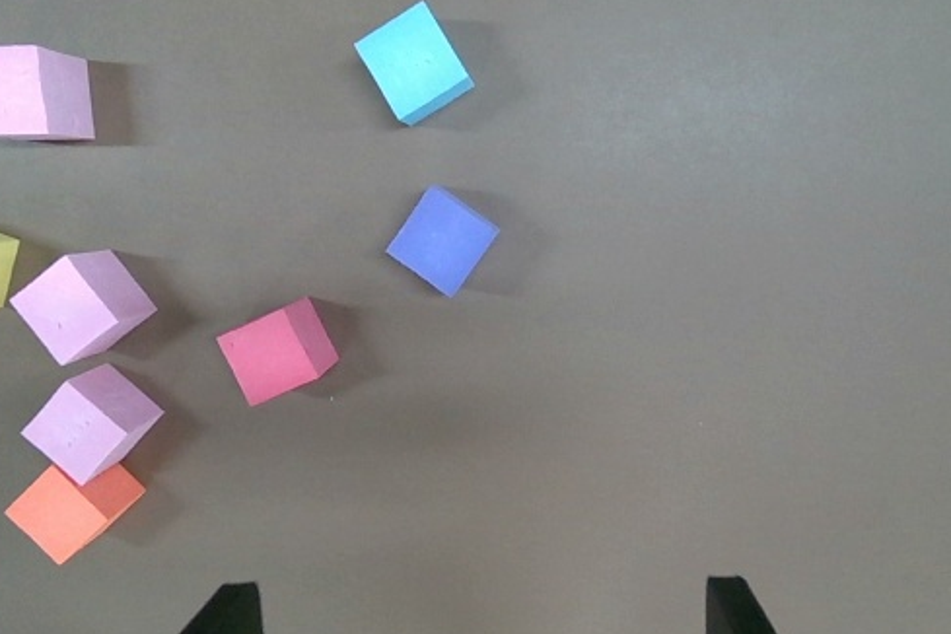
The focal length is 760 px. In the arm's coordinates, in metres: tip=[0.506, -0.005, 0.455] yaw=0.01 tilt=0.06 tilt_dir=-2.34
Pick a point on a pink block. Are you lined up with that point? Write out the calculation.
Pink block: at (279, 352)
Where the gripper would land: (541, 300)
Gap right in the image: about -0.197 m
Gap up in the image: about -0.029 m
Image right, in the arm's axes = (cos(yaw), sin(yaw)) = (cos(0.01), sin(0.01)) = (1.000, 0.010)
Image up, in the arm's axes = (-sin(yaw), cos(yaw)) = (-0.010, 1.000)
Move = gap right * image right + gap up * image up = -0.197 * (1.000, 0.010) + (-0.029) * (-0.010, 1.000) = (-0.197, -0.031) m
Goal = tip + move = (0.506, -0.005) + (-0.197, -0.031) = (0.309, -0.036) m
Length of the move = sqrt((-0.197)^2 + (-0.031)^2) = 0.199 m
Lined up (within 0.02 m)? 0.199 >= 0.02, so no
